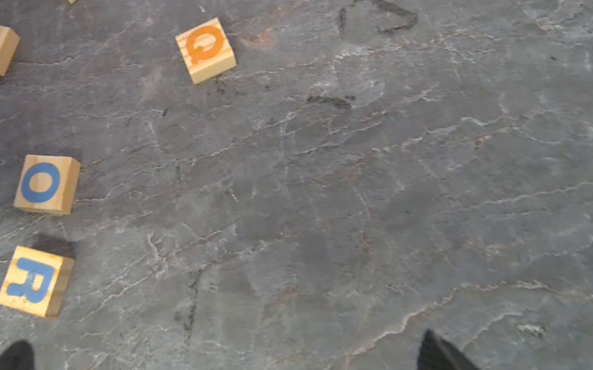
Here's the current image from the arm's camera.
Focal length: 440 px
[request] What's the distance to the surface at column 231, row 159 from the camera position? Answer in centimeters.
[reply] roughly 26.2 centimeters
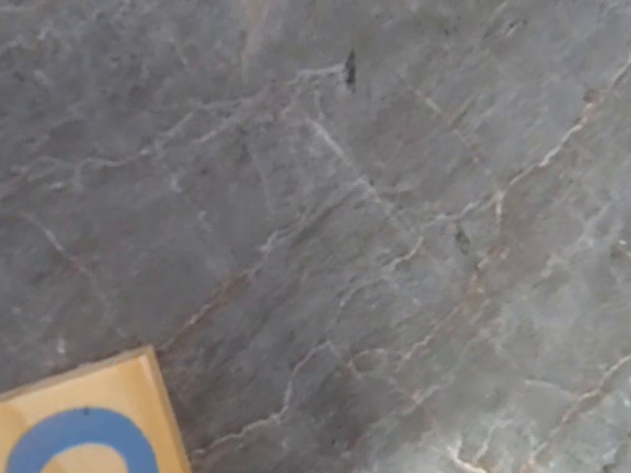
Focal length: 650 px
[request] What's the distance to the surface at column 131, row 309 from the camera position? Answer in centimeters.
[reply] roughly 11.9 centimeters
